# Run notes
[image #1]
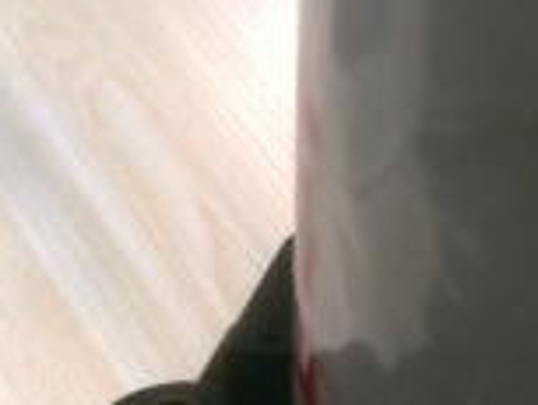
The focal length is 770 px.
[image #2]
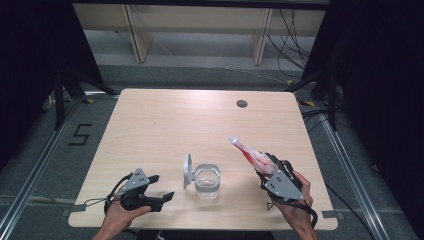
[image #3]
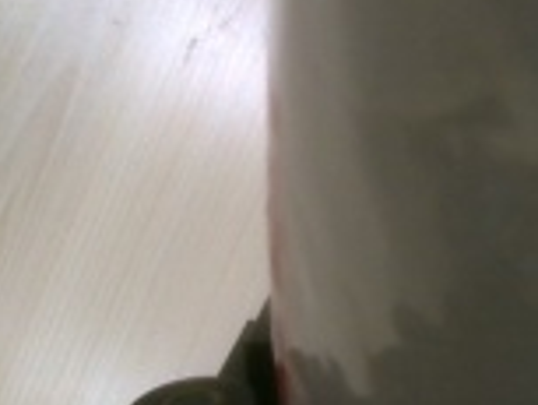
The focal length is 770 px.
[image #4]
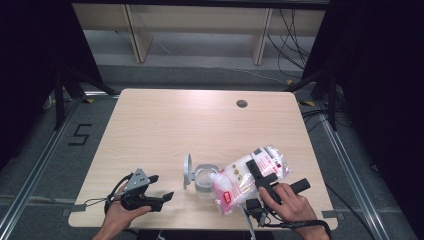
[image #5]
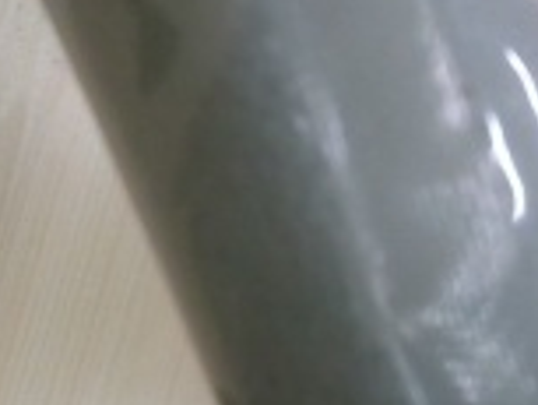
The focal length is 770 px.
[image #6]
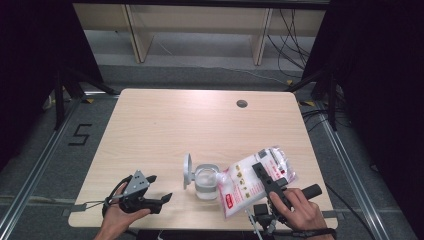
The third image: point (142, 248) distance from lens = 15.4 inches
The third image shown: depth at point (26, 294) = 12.7 inches
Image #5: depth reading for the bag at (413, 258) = 2.2 inches
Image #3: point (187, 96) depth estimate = 14.3 inches
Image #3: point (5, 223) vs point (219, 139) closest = Point (5, 223)
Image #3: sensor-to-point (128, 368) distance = 17.2 inches
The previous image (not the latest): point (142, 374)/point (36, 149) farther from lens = Point (142, 374)
